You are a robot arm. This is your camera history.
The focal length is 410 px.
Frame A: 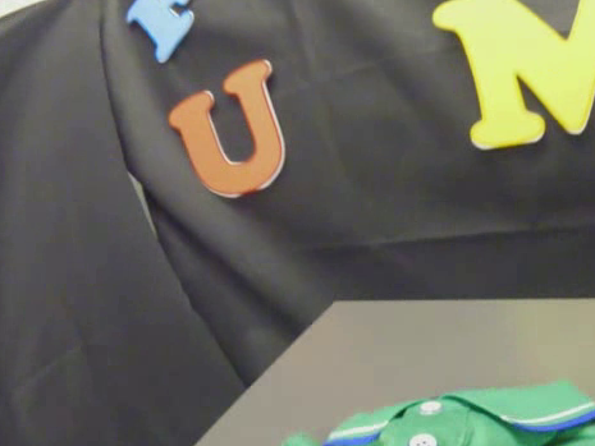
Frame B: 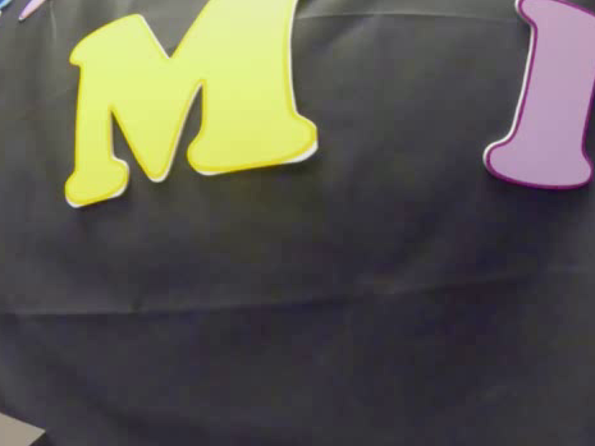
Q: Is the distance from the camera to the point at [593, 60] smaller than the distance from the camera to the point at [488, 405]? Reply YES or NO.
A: YES
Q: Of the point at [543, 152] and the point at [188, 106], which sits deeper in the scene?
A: the point at [188, 106]
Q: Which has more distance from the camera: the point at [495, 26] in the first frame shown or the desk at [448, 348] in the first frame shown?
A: the point at [495, 26] in the first frame shown
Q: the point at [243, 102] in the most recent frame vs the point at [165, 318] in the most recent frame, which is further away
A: the point at [165, 318] in the most recent frame
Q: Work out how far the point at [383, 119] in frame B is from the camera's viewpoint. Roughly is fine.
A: 43 cm
